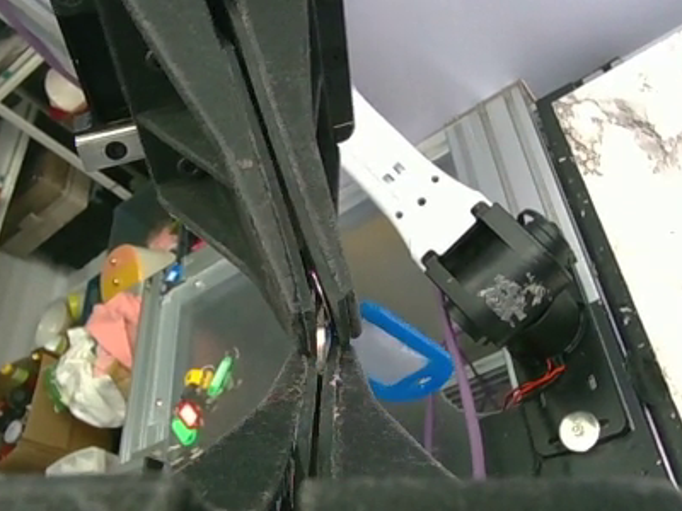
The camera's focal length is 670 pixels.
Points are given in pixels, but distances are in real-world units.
How far is the point at column 21, row 184 from the point at column 536, row 287? Answer in a sentence. I'd say 246.6 centimetres.
How far is the point at column 96, row 447 from the point at column 150, row 346? Answer in a sentence. I'd say 128.2 centimetres.
How far is the point at column 207, row 407 from the point at column 519, row 450? Answer in a sentence. I'd say 38.0 centimetres.
Is the separation between the point at column 207, row 407 and the camera under 100 centimetres? (yes/no) Yes
Is the point at column 536, row 287 in front of the point at column 63, row 460, as seen from the camera? (yes/no) Yes
How far into the scene is the point at column 96, row 447, counting from the camera? Answer in a sentence. Its depth is about 198.3 centimetres.
